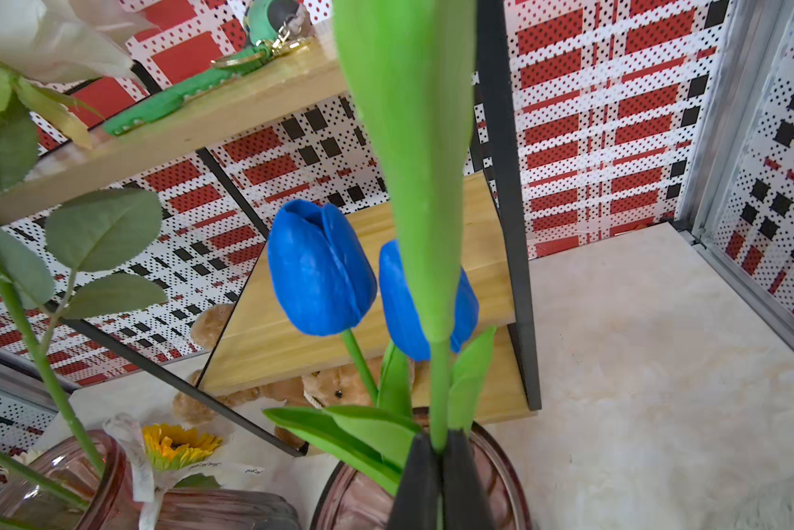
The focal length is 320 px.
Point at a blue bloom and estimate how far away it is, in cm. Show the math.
Location: (322, 273)
Edges: (273, 287), (361, 246)
Apparent size = √((361 − 273)² + (287 − 246)²) = 97 px
True size ≈ 3.3 cm
Depth = focal length × true size / apparent size = 320 × 3.3 / 97 = 10.9 cm
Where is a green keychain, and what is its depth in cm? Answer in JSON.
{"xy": [278, 24], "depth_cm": 18.2}
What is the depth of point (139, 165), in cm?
14.5
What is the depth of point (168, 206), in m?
0.428
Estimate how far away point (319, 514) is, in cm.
14.6
